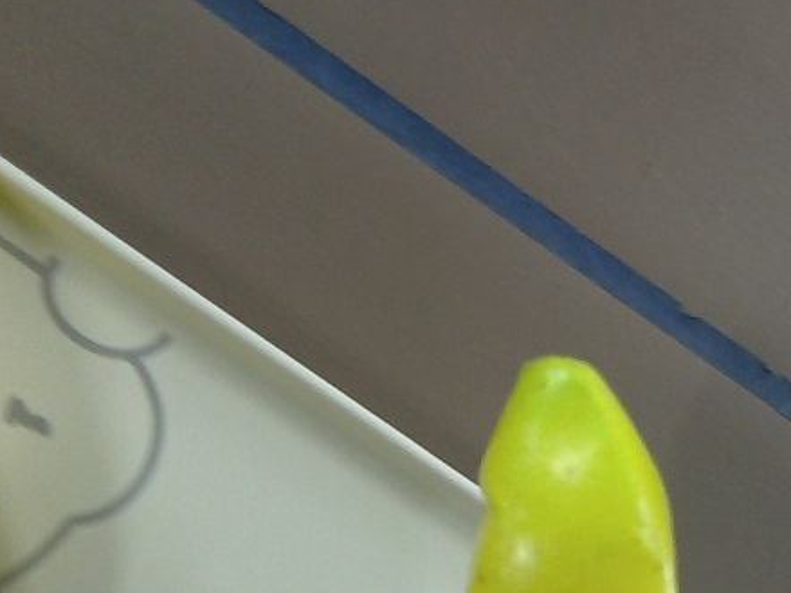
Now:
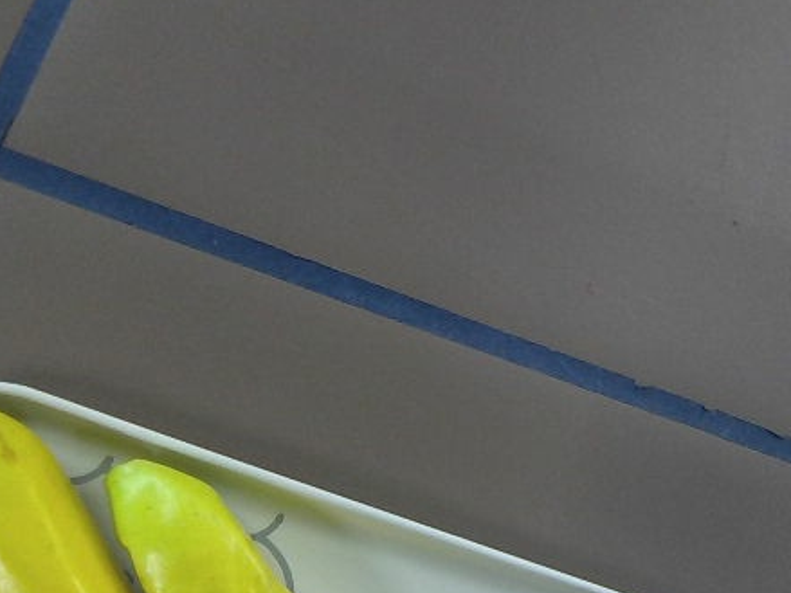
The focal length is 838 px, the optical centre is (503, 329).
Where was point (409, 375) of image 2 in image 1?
[308, 152]
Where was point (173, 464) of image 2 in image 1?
out of view
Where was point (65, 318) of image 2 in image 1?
out of view
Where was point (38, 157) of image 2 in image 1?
out of view
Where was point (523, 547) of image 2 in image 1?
[402, 416]
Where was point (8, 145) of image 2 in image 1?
out of view
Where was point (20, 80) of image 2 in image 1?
out of view
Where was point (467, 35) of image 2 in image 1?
out of view
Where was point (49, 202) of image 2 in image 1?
out of view
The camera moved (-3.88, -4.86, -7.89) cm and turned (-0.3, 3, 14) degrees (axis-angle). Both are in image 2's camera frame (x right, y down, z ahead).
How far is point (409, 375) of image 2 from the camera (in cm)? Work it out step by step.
Same point in image 1: (308, 152)
Lens distortion: small
With the camera's turn undone = (308, 152) rotated by (0.3, -3, -14) degrees = (223, 203)
Disparity in x = 223 − 409 = -186 px
Pixels from centre = 223 − 503 = -280 px
Depth = (focal length × move right − pixels from centre × move ahead) / disparity = (838 × (-3.88) − (-280) × (-7.89)) / (-186) = (-3251.44 − 2209.2) / (-186) = -5460.64 / (-186) = 29.4 cm
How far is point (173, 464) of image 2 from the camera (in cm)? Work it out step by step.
Same point in image 1: out of view, so can't triangulate
Depth ≈ 26.4 cm
